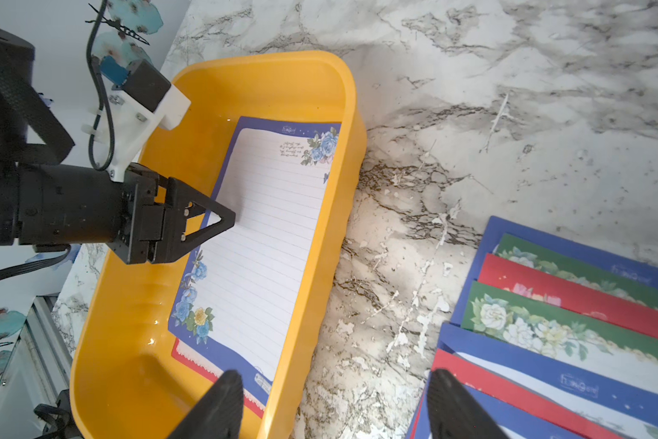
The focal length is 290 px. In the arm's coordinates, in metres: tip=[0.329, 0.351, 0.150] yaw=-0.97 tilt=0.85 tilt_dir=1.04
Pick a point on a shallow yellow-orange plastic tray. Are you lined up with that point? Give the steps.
Shallow yellow-orange plastic tray: pixel (135, 391)
Going straight down, the gripper lands at: (412, 347)
Error right in the image ≈ -0.287 m
Error up in the image ≈ -0.052 m
Image right, in the arm's axes = (cos(yaw), sin(yaw)) = (cos(-0.97), sin(-0.97)) = (0.565, -0.825)
Image up, in the arm's axes = (-sin(yaw), cos(yaw)) = (0.825, 0.565)
Move = error right × image right + error up × image up = -0.287 × (0.565, -0.825) + (-0.052) × (0.825, 0.565) = (-0.205, 0.207) m
New position = tip + move = (0.329, 0.351) + (-0.205, 0.207) = (0.124, 0.558) m
Distance to move = √((-0.205)² + 0.207²) = 0.291 m
Lined up (within 0.02 m)? 0.291 ≥ 0.02, so no
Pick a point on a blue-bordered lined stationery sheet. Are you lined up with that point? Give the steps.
Blue-bordered lined stationery sheet: pixel (235, 298)
Going straight down, the gripper lands at: (412, 347)
Error right in the image ≈ -0.171 m
Error up in the image ≈ 0.037 m
Image right, in the arm's axes = (cos(yaw), sin(yaw)) = (cos(-0.97), sin(-0.97)) = (0.565, -0.825)
Image up, in the arm's axes = (-sin(yaw), cos(yaw)) = (0.825, 0.565)
Move = error right × image right + error up × image up = -0.171 × (0.565, -0.825) + 0.037 × (0.825, 0.565) = (-0.066, 0.162) m
New position = tip + move = (0.329, 0.351) + (-0.066, 0.162) = (0.263, 0.513) m
Distance to move = √((-0.066)² + 0.162²) = 0.175 m
Lined up (within 0.02 m)? 0.175 ≥ 0.02, so no
